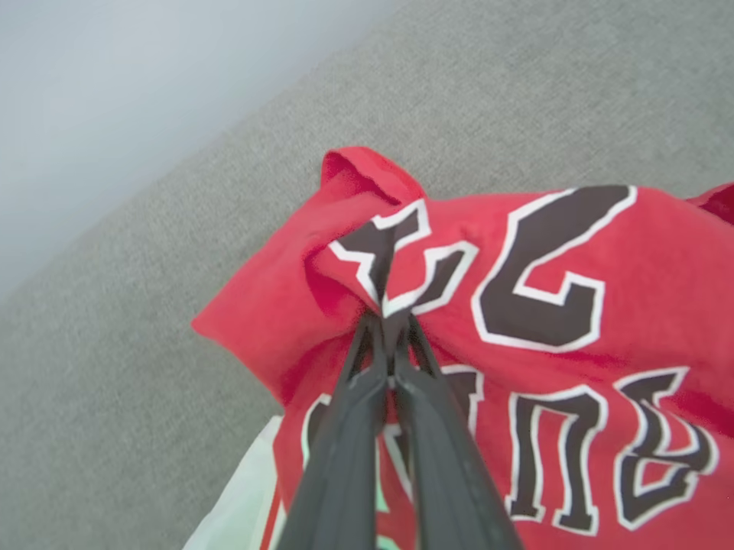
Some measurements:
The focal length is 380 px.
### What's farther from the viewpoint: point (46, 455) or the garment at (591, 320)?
Point (46, 455).

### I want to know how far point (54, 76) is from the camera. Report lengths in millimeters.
260 mm.

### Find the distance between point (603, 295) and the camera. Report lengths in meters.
0.100 m.

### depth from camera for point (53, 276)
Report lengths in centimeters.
24.5 cm.

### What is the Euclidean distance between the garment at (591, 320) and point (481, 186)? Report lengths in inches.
4.8 in.

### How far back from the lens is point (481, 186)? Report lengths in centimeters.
20.4 cm.

